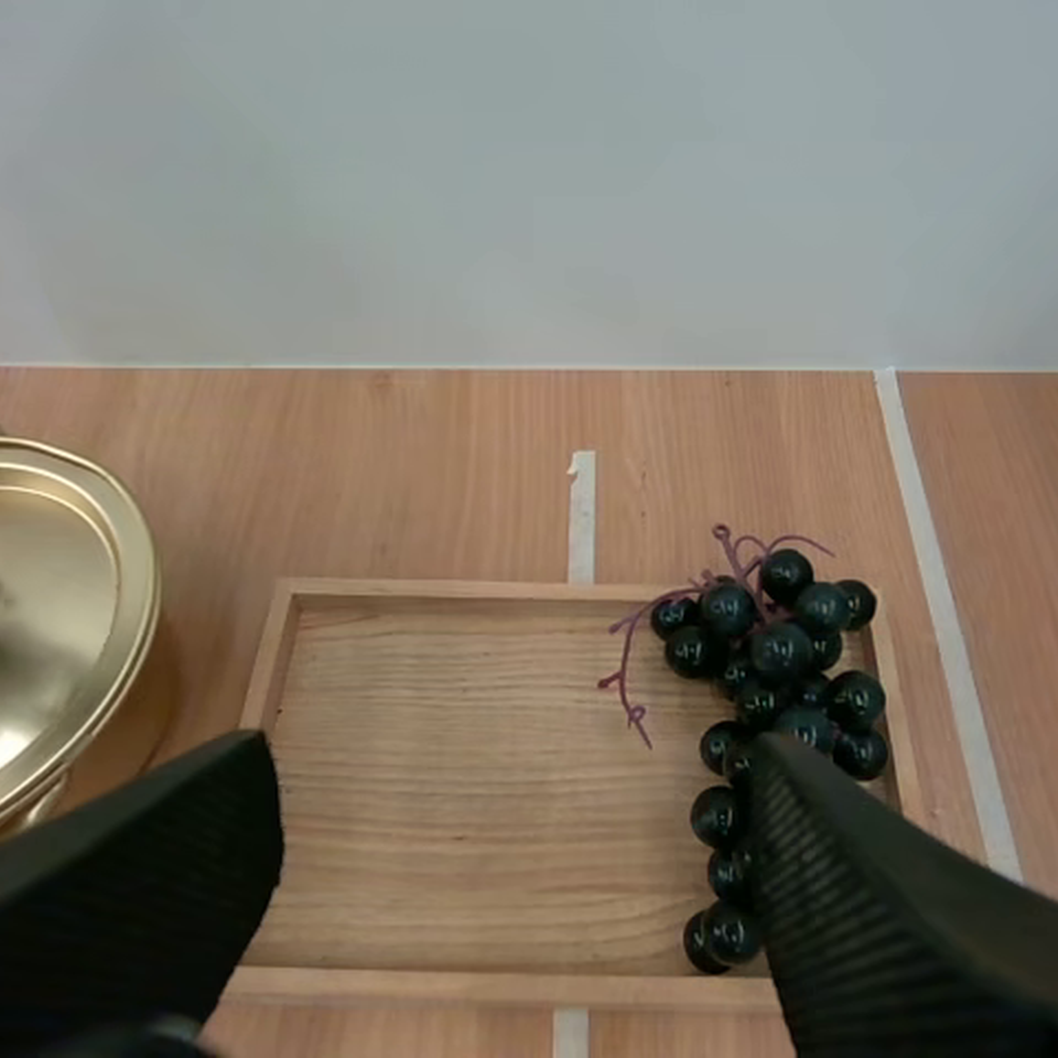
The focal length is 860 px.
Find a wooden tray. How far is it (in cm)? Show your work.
Position in the image: (494, 847)
Endpoints: (503, 1002), (513, 584)
Span in pixels = sqrt((513 - 503)**2 + (1002 - 584)**2) = 418 px
Real span ~ 15.8 cm
Depth = focal length * real span / span in pixels = 860 * 15.8 / 418 = 32.5 cm
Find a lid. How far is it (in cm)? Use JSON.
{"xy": [23, 538], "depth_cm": 32.2}
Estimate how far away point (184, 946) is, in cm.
9.2
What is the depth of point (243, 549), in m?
0.404
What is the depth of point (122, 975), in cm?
8.1
